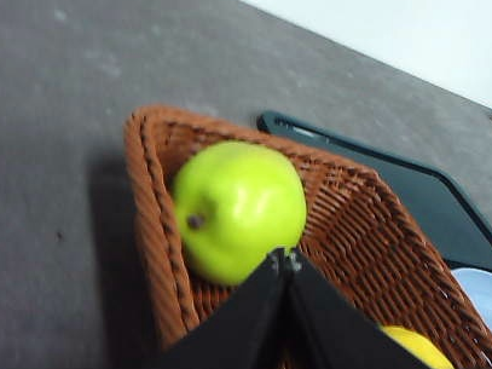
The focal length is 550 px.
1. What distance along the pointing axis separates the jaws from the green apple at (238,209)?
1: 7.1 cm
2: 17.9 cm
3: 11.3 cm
3
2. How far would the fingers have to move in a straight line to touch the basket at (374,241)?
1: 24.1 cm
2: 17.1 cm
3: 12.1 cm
1
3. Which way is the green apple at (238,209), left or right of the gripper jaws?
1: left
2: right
1
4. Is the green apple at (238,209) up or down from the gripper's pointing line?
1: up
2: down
2
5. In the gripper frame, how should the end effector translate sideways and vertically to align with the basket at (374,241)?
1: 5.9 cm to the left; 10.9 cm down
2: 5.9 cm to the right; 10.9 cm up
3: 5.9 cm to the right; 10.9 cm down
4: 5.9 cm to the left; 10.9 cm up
3
